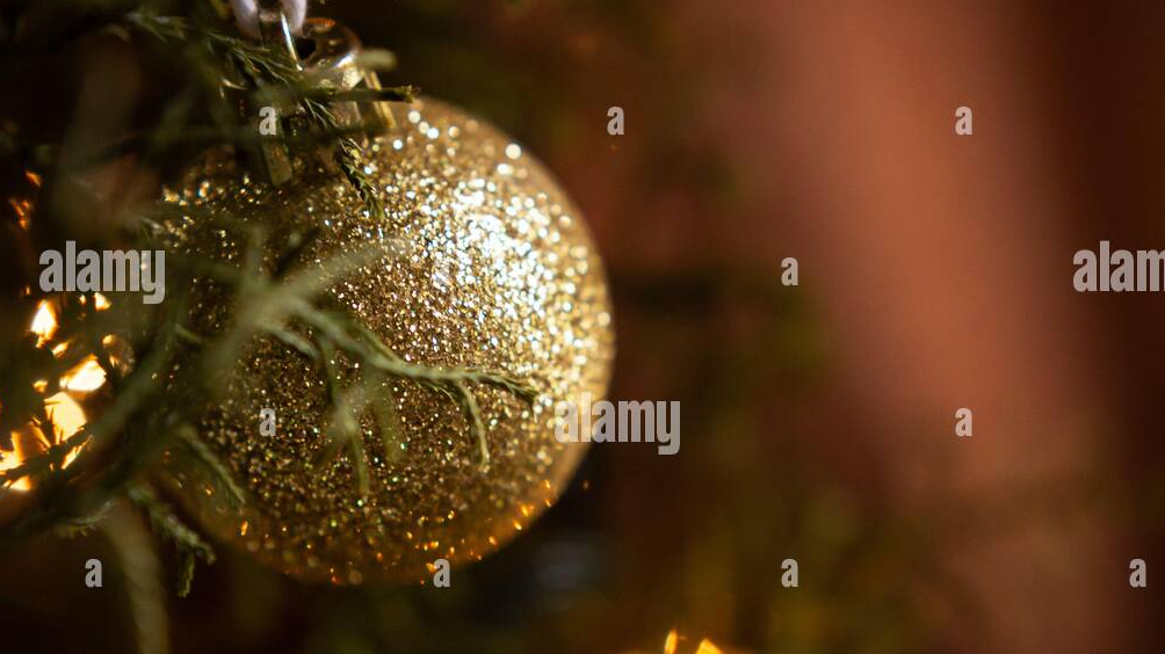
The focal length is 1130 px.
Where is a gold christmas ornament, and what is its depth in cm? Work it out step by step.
Pixel: (431, 311)
Endpoints: (326, 579), (462, 113)
Size in pixels = sqrt((462 - 326)^2 + (579 - 113)^2) = 485 px
Actual size ≈ 6.0 cm
Depth = focal length * actual size / size in pixels = 1130 * 6.0 / 485 = 14.0 cm
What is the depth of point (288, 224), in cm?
13.7
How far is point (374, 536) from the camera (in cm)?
14.2
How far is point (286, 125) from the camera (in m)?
0.136
